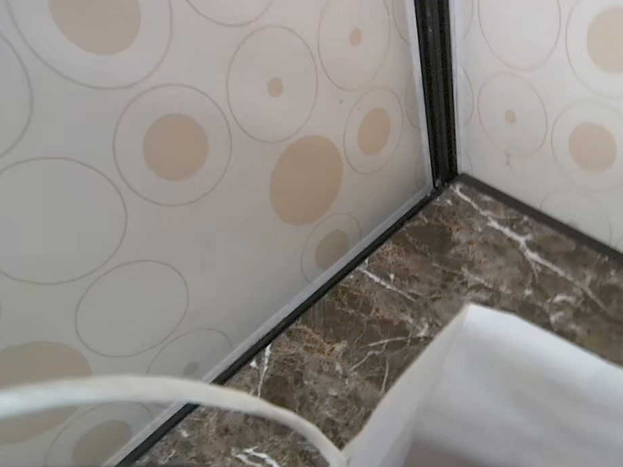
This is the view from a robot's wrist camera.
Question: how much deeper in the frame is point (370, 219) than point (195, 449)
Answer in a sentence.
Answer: The difference in camera distance, point (370, 219) minus point (195, 449), is 185 mm.

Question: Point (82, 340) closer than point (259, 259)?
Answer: yes

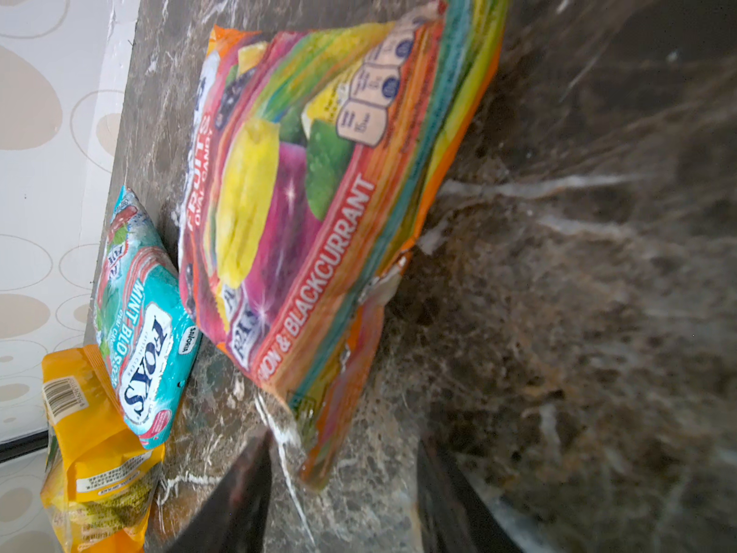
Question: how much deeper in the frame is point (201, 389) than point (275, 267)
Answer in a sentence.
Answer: The difference in camera distance, point (201, 389) minus point (275, 267), is 126 mm.

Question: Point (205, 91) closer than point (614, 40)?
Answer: no

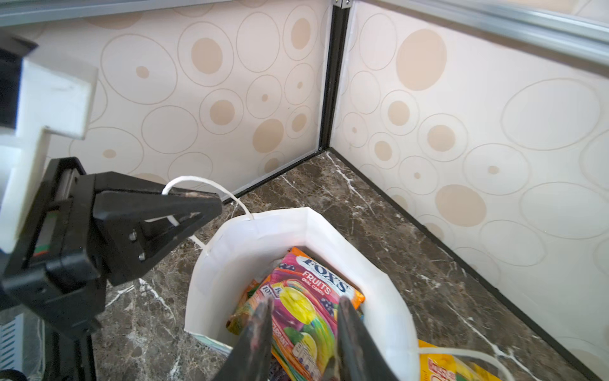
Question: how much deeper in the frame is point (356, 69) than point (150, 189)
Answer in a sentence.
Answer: The difference in camera distance, point (356, 69) minus point (150, 189), is 406 mm.

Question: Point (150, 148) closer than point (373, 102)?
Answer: yes

